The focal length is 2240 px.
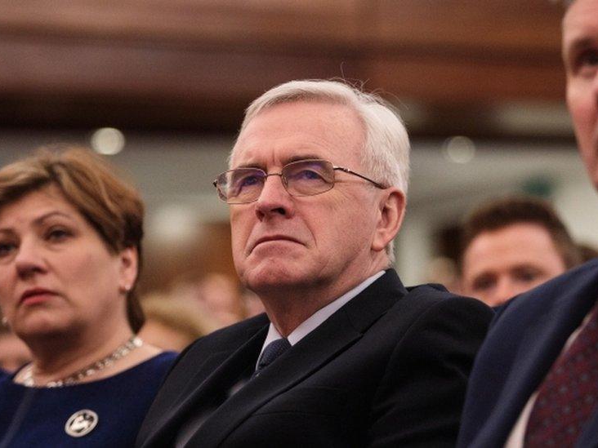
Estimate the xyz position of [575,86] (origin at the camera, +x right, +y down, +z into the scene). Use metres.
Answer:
(0.35, -0.18, 2.86)

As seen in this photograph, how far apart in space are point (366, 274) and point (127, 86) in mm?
7182

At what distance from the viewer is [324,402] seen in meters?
3.63

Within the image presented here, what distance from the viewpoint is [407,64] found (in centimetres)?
1161

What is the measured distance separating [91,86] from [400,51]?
1.60 m

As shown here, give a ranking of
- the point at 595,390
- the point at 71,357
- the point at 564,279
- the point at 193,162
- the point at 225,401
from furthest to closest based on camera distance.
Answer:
the point at 193,162
the point at 71,357
the point at 225,401
the point at 564,279
the point at 595,390

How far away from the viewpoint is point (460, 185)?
2056 cm

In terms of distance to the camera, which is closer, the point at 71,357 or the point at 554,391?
the point at 554,391

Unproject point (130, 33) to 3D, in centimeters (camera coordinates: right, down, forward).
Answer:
(-84, -95, 1114)

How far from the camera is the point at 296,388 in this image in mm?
3707

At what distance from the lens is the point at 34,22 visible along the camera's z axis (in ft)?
35.9

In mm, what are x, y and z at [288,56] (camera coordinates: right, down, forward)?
(-52, -853, 11392)

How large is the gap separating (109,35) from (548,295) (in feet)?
26.5

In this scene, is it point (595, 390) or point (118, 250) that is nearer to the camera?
point (595, 390)

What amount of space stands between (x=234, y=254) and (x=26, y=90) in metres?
7.01

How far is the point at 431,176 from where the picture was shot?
19.9 m

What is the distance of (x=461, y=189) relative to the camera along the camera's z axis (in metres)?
21.0

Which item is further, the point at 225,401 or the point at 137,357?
the point at 137,357

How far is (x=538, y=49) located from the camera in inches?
465

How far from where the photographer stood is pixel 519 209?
649 cm

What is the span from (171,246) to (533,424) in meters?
17.9

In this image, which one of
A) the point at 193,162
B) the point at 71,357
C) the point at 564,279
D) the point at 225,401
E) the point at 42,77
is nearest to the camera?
the point at 564,279

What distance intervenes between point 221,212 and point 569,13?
717 inches
